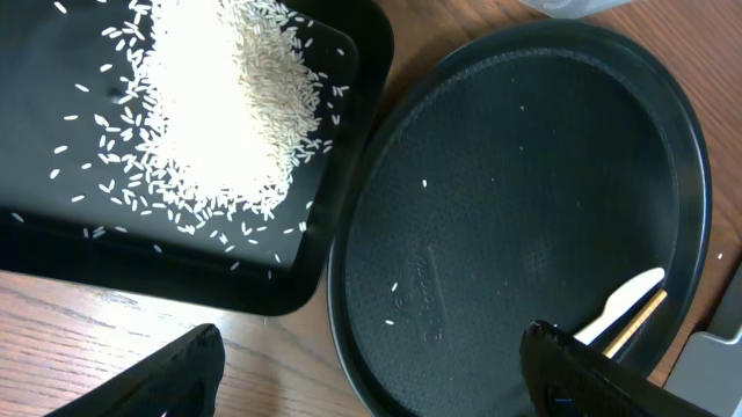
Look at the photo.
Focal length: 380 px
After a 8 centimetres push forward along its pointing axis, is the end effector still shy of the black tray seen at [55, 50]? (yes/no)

Yes

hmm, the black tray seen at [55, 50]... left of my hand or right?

left

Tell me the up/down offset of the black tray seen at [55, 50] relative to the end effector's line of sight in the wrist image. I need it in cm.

up: 6.1

